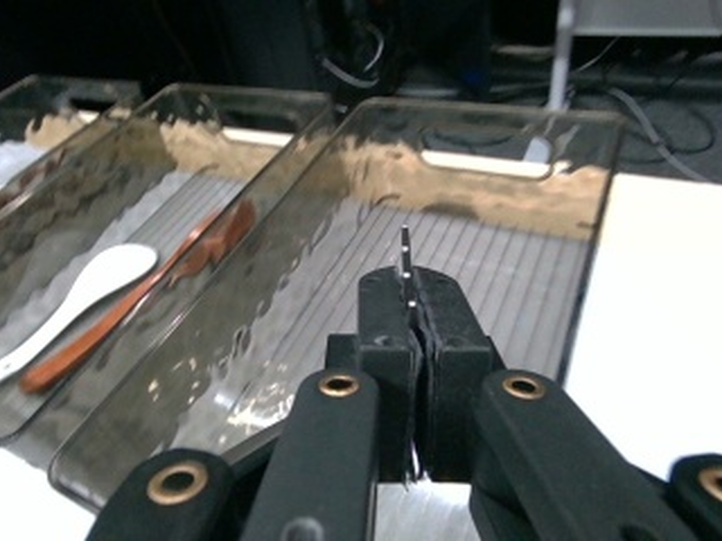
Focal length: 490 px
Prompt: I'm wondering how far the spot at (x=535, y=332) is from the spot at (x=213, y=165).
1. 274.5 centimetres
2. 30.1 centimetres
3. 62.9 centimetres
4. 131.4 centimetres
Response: 2

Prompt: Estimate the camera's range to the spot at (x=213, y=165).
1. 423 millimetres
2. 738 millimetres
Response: 1

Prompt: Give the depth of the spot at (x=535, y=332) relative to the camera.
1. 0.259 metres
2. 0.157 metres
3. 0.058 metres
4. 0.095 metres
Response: 1

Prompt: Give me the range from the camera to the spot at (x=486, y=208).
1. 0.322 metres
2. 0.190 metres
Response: 1

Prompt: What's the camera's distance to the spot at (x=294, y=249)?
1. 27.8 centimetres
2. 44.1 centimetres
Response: 1

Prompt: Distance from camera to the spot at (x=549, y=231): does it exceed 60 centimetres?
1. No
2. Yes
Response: 1

